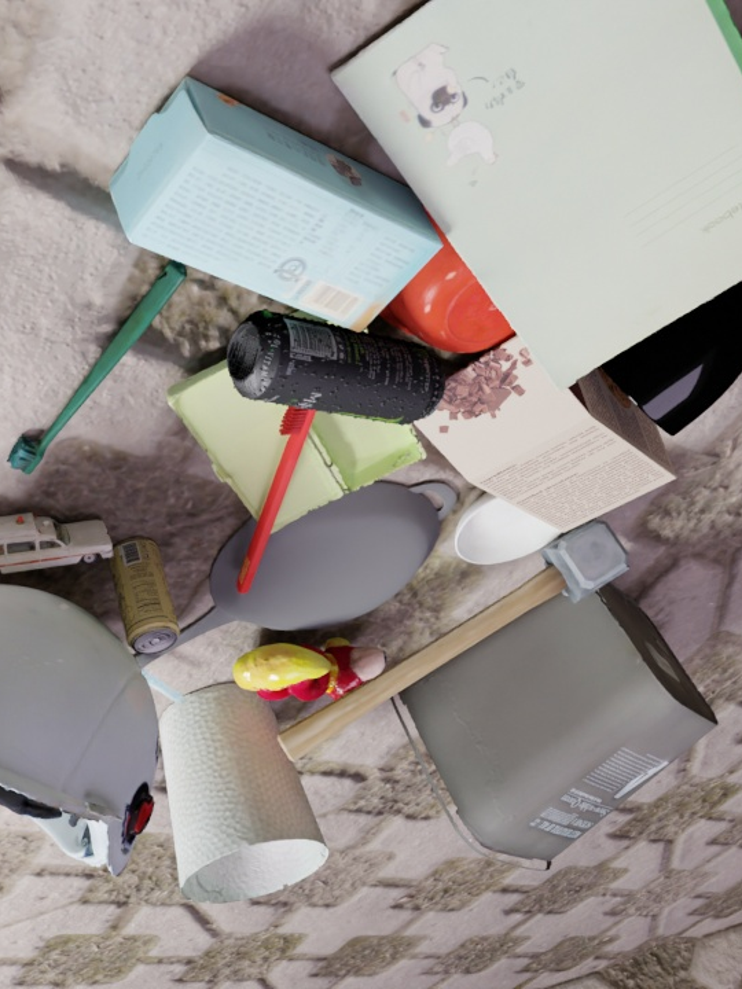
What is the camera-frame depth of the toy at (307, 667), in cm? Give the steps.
Edges: (233, 678), (357, 669)
Real size parallel to the image plane ≈ 10.8 cm
Size in pixels = √((357 - 233)² + (678 - 669)²) = 124 px
Focal length ≈ 1260 px
Distance = focal length × real size / size in pixels = 1260 × 10.8 / 124 = 109.7 cm
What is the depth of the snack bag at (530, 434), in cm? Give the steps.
Edges: (470, 363), (616, 508)
Real size parallel to the image plane ≈ 14.2 cm
Size in pixels = √((616 - 470)² + (508 - 363)²) = 206 px
Distance = focal length × real size / size in pixels = 1260 × 14.2 / 206 = 86.9 cm
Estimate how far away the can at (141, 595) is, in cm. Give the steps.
Edges: (129, 538), (157, 653)
Real size parallel to the image plane ≈ 8.6 cm
Size in pixels = √((157 - 129)² + (653 - 538)²) = 118 px
Distance = focal length × real size / size in pixels = 1260 × 8.6 / 118 = 91.8 cm
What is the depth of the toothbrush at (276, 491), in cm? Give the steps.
Edges: (301, 408), (248, 592)
Real size parallel to the image plane ≈ 13.4 cm
Size in pixels = √((301 - 248)² + (592 - 408)²) = 191 px
Distance = focal length × real size / size in pixels = 1260 × 13.4 / 191 = 88.4 cm
